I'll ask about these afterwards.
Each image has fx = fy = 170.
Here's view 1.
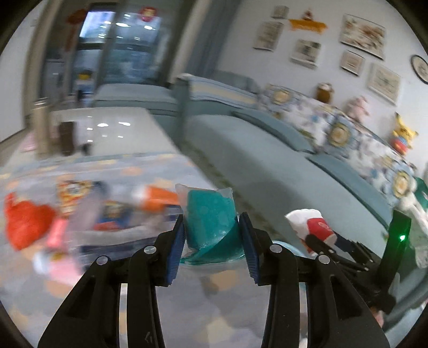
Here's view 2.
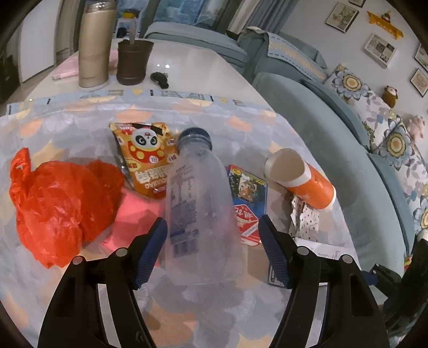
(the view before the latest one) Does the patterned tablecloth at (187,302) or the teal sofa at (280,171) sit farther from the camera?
The teal sofa.
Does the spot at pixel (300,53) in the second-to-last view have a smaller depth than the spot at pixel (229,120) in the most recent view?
No.
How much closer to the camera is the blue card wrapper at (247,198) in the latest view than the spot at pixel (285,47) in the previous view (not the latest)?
104.0cm.
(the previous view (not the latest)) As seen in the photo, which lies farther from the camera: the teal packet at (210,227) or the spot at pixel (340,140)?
The spot at pixel (340,140).
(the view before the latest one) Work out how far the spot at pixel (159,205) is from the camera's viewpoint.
About 26.1cm.
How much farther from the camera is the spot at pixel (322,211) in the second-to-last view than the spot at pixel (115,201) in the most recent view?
36.5cm.
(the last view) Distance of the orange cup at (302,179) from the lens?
About 17.2cm.
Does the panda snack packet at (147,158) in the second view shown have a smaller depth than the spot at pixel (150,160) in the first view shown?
Yes.
